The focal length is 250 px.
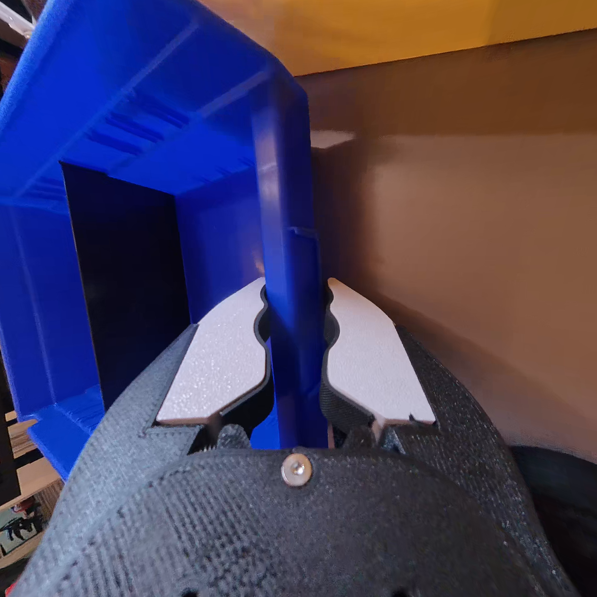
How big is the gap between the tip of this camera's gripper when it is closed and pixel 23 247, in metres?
0.28

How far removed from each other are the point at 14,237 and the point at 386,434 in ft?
1.11

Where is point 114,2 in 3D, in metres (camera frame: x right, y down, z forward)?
(-0.055, -0.089, 0.075)

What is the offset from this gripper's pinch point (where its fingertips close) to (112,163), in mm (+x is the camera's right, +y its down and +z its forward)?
(-120, -78, 17)

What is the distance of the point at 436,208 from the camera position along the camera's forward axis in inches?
4.60

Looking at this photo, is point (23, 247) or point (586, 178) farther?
point (23, 247)

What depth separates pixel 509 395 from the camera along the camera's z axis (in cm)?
11.2

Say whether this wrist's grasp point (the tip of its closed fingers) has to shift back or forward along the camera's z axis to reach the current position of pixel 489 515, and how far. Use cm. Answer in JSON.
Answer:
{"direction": "back", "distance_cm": 9.7}

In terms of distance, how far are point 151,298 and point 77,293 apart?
14.6 centimetres

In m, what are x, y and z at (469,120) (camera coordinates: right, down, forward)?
(0.072, -0.075, 0.106)

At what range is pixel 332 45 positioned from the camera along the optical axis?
0.404 feet

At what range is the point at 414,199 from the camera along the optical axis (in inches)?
4.78

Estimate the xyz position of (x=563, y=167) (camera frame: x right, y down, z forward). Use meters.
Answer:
(0.098, -0.048, 0.093)

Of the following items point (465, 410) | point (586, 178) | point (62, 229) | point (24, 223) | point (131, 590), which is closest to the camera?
point (131, 590)

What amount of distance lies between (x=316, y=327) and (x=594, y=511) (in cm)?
11.9

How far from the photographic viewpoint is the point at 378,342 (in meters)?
0.09

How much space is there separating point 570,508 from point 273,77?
0.20 meters

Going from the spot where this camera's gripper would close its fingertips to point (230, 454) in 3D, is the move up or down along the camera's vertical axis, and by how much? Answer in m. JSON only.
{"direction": "down", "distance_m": 0.041}

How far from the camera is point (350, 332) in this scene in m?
0.09

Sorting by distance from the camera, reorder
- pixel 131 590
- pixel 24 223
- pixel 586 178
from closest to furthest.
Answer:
pixel 131 590 → pixel 586 178 → pixel 24 223

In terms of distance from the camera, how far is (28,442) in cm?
325.0

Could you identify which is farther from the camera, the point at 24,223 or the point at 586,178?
the point at 24,223

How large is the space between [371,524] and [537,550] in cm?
2.9

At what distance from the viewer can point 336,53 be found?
0.408ft

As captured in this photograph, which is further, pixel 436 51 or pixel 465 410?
pixel 436 51

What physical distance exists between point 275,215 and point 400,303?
0.08 m

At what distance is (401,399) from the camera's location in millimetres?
68
